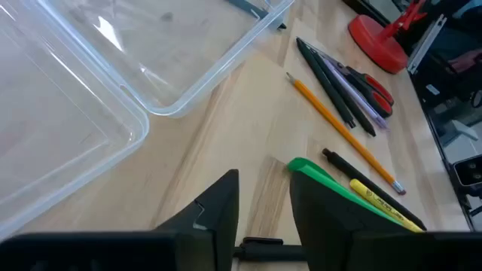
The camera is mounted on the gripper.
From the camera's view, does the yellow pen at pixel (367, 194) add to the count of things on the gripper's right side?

yes

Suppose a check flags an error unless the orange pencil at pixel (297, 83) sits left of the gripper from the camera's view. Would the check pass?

no

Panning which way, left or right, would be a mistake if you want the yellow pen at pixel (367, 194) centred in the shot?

left

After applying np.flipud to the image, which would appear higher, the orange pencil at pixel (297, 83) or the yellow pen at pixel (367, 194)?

the yellow pen

